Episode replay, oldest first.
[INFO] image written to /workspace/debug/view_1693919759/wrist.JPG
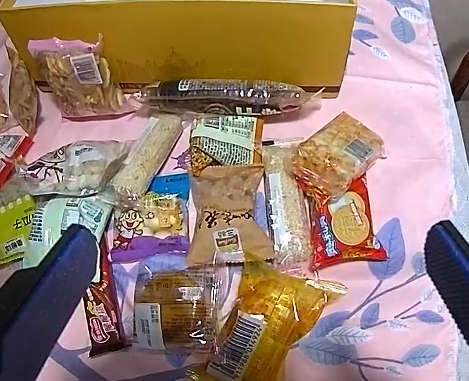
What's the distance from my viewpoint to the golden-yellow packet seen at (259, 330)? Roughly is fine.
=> 25 cm
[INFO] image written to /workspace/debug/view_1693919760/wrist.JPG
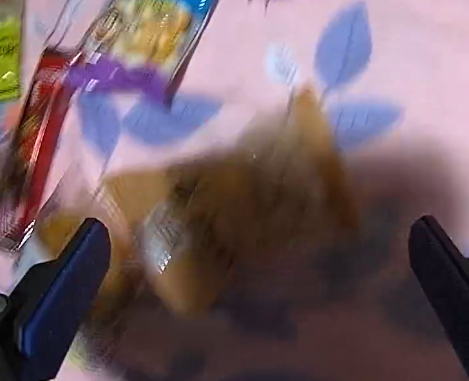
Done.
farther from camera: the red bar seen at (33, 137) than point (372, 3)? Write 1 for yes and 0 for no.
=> 1
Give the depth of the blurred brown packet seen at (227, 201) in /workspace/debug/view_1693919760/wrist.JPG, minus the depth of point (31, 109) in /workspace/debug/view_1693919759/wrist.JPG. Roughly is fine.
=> -18 cm
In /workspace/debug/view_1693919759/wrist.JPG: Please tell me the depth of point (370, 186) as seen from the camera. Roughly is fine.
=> 33 cm
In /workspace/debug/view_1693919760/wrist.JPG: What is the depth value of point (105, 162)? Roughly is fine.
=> 19 cm
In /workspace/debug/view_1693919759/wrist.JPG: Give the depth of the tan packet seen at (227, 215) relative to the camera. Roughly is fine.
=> 30 cm
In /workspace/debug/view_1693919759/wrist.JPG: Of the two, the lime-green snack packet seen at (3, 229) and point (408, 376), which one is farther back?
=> The lime-green snack packet seen at (3, 229)
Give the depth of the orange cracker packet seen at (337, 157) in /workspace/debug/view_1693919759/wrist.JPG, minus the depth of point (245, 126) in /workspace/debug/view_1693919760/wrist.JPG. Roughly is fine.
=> 12 cm
